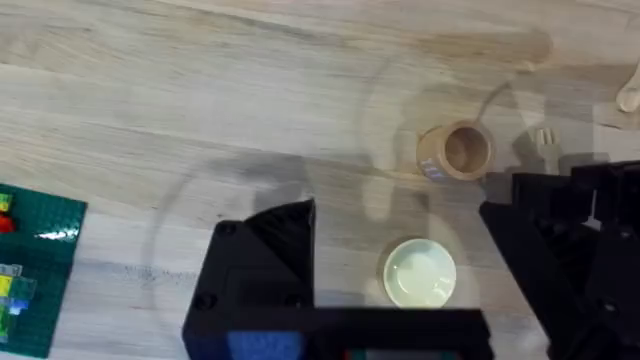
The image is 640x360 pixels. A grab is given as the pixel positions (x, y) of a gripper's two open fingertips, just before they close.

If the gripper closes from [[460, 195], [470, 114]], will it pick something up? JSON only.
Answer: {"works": true}

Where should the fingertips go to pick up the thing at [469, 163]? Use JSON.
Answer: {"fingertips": [[444, 115], [460, 190]]}

